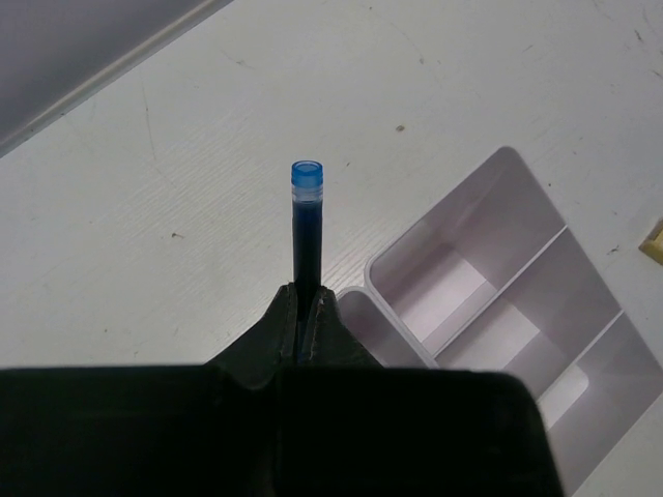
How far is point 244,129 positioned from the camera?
351 millimetres

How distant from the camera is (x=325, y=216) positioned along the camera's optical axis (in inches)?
12.73

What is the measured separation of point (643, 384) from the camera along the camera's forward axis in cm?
22.2

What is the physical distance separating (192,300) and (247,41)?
0.805 ft

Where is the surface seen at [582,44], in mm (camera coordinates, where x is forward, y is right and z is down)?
(357, 230, -185)

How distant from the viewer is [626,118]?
1.096 ft

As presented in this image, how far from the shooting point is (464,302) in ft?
0.97

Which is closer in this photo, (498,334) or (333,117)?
(498,334)

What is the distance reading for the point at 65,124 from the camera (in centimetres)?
36.3

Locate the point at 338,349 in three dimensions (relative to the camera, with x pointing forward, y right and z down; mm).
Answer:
(88, 3, 21)

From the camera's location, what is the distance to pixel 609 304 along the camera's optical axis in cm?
20.8

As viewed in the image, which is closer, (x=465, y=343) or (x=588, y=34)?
(x=465, y=343)

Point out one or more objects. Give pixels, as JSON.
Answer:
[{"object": "blue pen", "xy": [307, 223]}, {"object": "white bins", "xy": [500, 290]}]

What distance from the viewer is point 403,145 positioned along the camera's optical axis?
338mm

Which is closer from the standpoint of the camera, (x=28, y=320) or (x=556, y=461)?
(x=556, y=461)

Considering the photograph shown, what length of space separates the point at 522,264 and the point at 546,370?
0.282 feet

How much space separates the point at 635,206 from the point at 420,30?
235mm

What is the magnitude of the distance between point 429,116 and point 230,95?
0.18m
